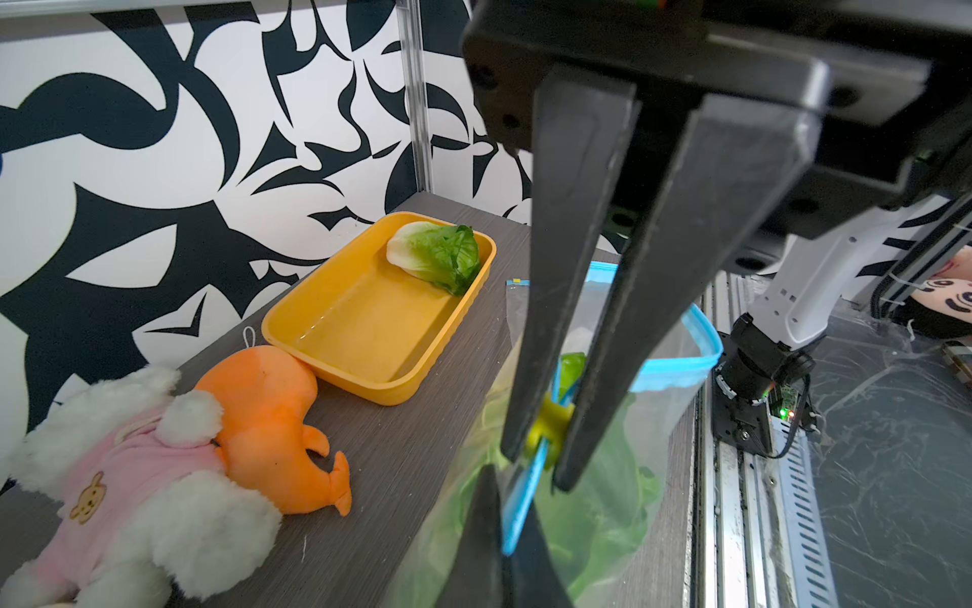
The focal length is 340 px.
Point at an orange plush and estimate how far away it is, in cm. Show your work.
Position in the image: (265, 387)
Opposite edges: (242, 350), (304, 513)
Span in pixels = sqrt((304 - 242)^2 + (513 - 350)^2) = 174 px
True span ≈ 18.5 cm
Distance = focal length * true span / span in pixels = 340 * 18.5 / 174 = 36.1 cm
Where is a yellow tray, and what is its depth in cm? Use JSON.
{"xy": [362, 321], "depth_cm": 56.8}
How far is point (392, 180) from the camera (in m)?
0.829
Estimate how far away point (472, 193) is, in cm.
90.9
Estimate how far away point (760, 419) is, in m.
0.475
